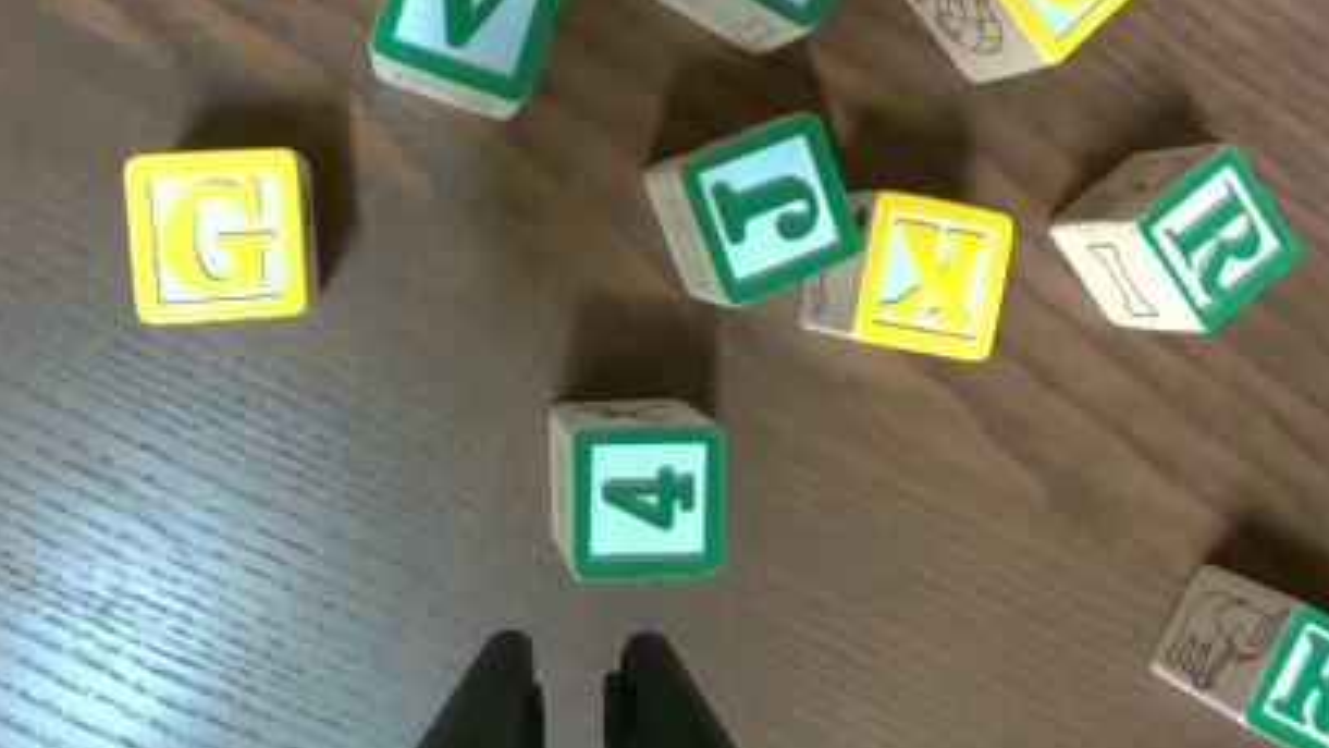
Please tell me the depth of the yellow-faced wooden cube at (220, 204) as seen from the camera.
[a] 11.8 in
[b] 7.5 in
b
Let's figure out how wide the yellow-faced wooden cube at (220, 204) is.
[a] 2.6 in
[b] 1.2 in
b
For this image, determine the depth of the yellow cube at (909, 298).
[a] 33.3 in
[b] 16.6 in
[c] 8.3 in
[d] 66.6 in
c
